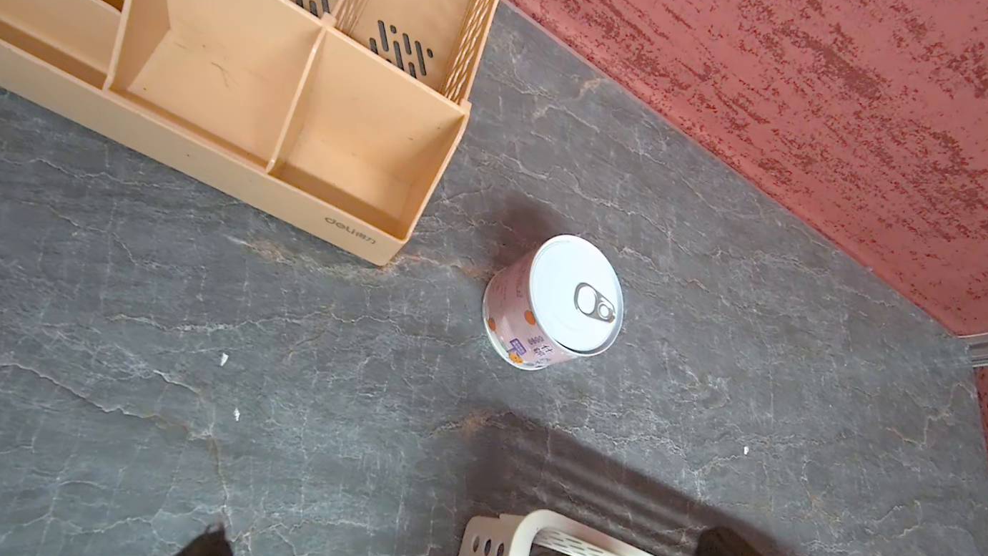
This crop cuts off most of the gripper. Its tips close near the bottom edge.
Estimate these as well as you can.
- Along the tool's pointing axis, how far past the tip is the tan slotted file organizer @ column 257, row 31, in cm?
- 21.5 centimeters forward.
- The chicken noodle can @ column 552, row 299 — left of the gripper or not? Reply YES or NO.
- NO
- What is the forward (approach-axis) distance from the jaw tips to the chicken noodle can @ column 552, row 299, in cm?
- About 20.2 centimeters.
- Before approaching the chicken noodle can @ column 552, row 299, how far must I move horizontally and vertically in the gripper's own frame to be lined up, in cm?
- You'd move 5.6 centimeters right and 5.9 centimeters down.
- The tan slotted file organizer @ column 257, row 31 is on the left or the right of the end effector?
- Easy: left.
